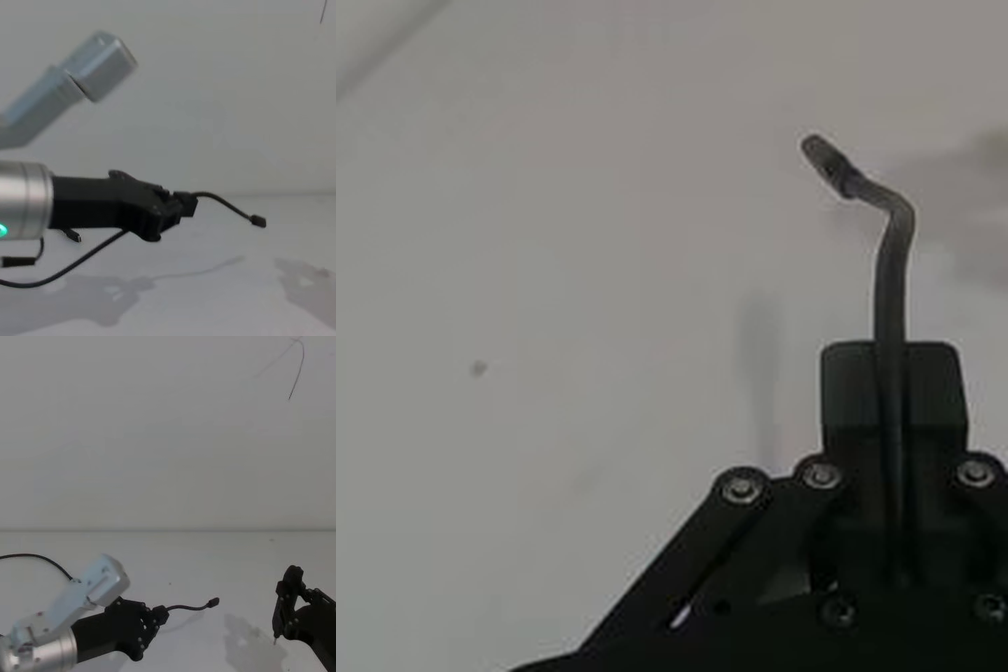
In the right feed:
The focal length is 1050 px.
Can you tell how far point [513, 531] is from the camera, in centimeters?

Around 32.5 cm.

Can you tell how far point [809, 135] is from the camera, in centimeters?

Around 39.3 cm.

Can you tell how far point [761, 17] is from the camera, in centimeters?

Around 45.0 cm.

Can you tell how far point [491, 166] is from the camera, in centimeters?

Around 44.2 cm.

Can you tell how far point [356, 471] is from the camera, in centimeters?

Around 36.0 cm.

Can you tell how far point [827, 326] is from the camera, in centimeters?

Around 33.4 cm.

